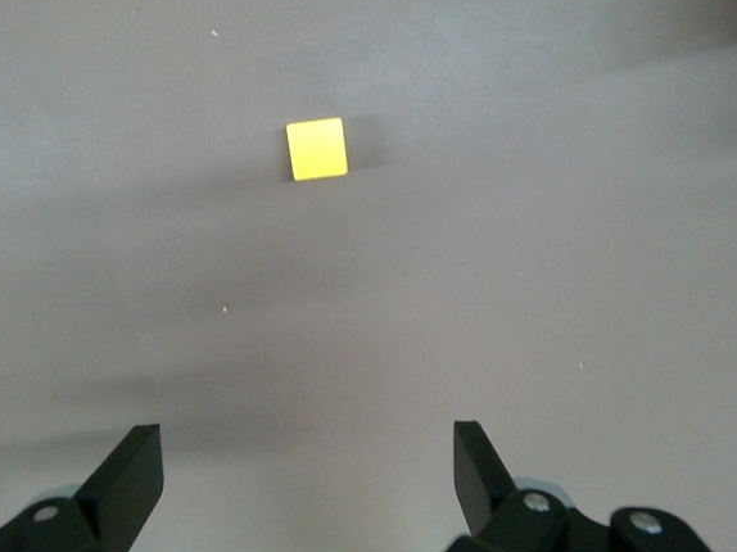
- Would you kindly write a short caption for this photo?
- A small yellow block rests on a plain grey surface in front of an open black gripper.
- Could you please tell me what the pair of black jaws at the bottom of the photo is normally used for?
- They are normally used for gripping and picking up objects.
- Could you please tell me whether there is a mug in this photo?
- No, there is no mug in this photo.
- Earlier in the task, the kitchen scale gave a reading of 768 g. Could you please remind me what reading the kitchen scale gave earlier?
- The kitchen scale gave a reading of 768 g.
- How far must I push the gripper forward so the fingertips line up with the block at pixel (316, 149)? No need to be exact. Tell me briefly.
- That'd be 29 cm.
